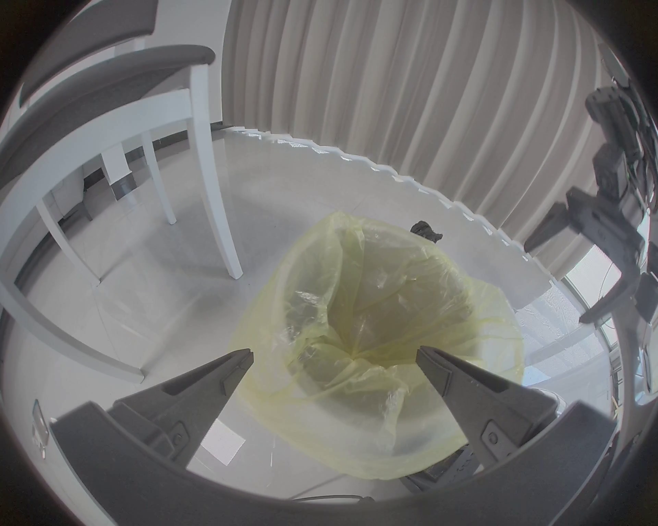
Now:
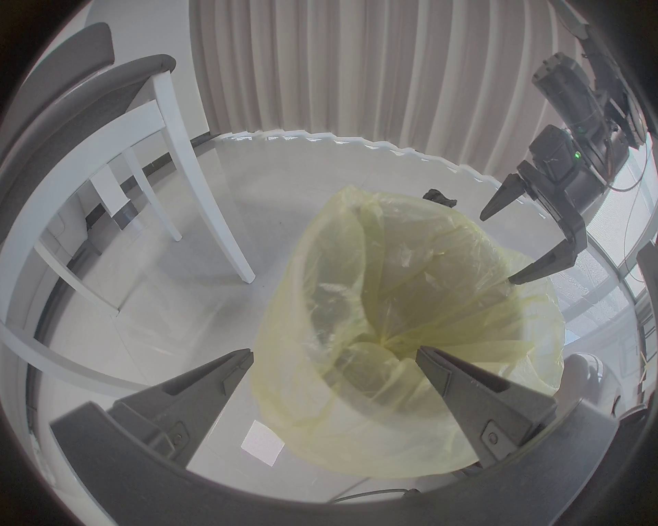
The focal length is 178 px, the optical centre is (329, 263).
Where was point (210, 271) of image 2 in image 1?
[199, 260]
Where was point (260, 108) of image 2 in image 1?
[276, 110]
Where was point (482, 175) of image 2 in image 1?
[473, 214]
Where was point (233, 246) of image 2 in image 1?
[228, 241]
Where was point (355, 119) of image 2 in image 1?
[364, 140]
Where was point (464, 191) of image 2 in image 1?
[454, 227]
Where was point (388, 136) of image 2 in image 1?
[392, 162]
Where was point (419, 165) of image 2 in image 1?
[416, 195]
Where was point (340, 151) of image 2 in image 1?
[343, 168]
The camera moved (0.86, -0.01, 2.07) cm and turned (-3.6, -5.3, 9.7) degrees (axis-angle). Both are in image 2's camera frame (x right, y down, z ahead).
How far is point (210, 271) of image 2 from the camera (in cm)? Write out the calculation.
Match in image 1: (199, 260)
Lens distortion: too large to triangulate
Depth ≈ 44.3 cm
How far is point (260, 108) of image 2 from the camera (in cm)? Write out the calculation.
Match in image 1: (276, 110)
Lens distortion: too large to triangulate
Depth ≈ 107.9 cm
